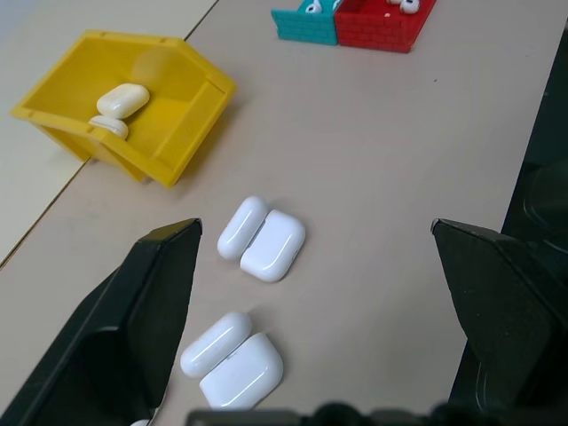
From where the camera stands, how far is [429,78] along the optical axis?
11.25 inches

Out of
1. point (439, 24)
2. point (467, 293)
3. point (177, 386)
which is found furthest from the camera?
point (439, 24)

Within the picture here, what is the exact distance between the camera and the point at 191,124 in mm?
288

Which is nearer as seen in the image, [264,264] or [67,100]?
[264,264]

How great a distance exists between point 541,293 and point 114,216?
31.5 cm

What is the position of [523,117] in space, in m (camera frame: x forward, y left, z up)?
(0.249, -0.175, 0.072)

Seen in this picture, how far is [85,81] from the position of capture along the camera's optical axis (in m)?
0.35

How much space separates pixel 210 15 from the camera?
16.46 inches

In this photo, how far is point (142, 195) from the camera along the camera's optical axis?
12.27 inches

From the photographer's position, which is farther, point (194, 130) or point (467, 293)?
point (194, 130)

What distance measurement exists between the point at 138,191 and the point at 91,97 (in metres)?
0.12

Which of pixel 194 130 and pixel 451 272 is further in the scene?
pixel 194 130

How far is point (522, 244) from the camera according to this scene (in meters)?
0.07

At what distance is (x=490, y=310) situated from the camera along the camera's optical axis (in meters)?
0.07

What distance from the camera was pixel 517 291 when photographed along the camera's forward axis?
0.07 metres

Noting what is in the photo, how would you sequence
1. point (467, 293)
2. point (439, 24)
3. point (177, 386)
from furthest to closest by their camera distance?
point (439, 24), point (177, 386), point (467, 293)

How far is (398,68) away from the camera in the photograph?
0.981ft

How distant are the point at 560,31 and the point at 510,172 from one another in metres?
0.14

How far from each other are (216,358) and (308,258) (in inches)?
3.39

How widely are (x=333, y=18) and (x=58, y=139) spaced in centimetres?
27.4

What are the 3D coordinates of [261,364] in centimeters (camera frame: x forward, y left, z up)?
(20.2, 1.2, -8.5)

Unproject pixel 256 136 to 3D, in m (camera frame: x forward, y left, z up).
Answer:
(0.306, 0.021, 0.070)

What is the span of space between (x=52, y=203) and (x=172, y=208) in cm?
14.1
